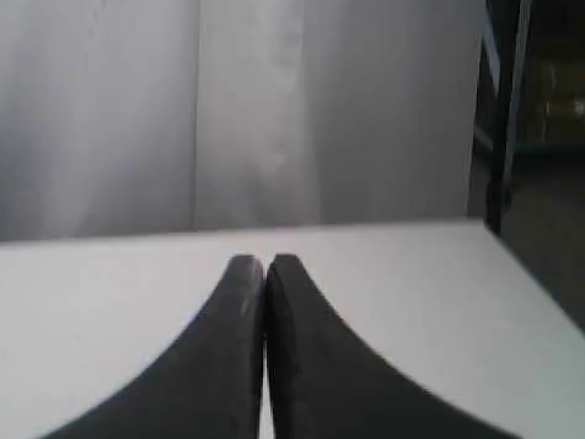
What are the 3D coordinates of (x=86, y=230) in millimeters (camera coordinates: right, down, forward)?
(-318, 17, 927)

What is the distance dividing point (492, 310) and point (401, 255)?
0.409 ft

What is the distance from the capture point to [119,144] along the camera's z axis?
2.882ft

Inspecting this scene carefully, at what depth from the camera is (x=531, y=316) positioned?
0.572 m

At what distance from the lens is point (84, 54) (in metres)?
0.825

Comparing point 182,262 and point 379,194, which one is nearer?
point 182,262

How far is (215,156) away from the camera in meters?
0.862

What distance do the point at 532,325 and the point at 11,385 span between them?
439 mm

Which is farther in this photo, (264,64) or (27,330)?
(264,64)

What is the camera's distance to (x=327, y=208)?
2.967 feet

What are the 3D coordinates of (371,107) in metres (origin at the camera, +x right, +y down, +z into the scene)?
(0.114, -0.161, 0.868)

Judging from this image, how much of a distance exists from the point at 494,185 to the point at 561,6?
224.4 cm

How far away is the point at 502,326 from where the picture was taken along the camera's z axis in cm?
55.9

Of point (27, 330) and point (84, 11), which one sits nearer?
point (27, 330)

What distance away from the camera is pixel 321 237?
2.360 feet

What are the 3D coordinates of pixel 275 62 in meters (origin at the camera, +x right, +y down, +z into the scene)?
(-0.022, -0.209, 0.790)

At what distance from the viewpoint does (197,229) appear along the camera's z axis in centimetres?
93.4

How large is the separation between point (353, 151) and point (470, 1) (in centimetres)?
26.5

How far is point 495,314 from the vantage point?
0.577 meters

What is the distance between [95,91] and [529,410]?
2.209ft

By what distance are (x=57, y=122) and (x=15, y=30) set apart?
139mm

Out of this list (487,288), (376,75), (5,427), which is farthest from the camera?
(376,75)

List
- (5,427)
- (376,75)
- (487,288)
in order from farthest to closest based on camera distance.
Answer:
(376,75), (487,288), (5,427)
